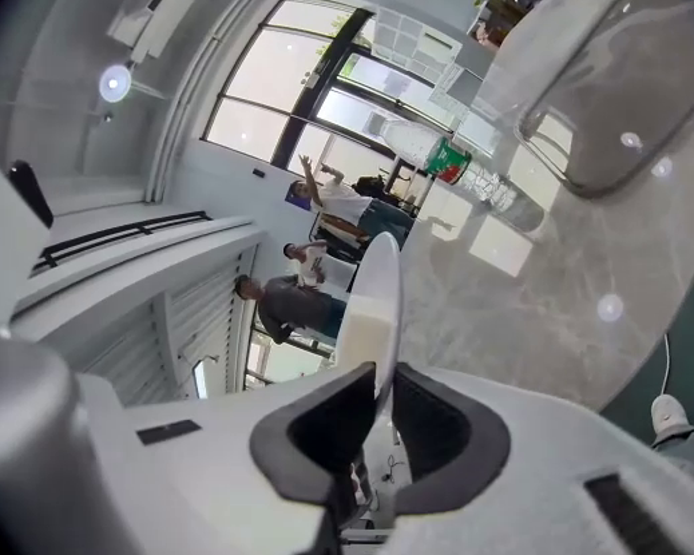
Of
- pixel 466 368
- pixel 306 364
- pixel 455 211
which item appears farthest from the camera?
pixel 306 364

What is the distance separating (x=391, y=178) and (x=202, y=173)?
346.4 cm

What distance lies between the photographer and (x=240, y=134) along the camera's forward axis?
317.5cm

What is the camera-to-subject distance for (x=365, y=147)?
3100 millimetres

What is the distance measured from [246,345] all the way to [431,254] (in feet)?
16.856

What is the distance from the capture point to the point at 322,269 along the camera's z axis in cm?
243.8

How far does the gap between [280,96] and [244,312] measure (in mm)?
4287

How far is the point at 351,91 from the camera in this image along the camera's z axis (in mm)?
2765

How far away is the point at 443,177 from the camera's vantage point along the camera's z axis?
0.280 m

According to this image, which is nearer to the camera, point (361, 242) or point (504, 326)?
point (504, 326)

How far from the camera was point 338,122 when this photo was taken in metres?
3.016

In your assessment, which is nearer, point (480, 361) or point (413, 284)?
point (480, 361)

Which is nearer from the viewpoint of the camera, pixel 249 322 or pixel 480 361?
pixel 480 361

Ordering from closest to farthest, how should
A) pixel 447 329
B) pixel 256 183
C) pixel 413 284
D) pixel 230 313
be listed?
pixel 447 329 → pixel 413 284 → pixel 256 183 → pixel 230 313

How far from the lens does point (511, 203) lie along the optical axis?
0.219m

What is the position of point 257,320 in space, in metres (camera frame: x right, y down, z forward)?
(-2.047, 0.974, 4.504)

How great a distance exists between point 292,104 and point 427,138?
411.1 cm

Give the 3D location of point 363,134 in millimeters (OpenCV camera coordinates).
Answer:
(206, -2482, 3033)

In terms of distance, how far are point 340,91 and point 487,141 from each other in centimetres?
387.7

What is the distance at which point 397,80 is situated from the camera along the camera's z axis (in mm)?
2546

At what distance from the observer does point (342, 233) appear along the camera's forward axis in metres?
2.823

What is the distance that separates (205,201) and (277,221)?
61.52 inches

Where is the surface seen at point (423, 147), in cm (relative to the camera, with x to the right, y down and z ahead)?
(11.1, -19.9, 25.8)
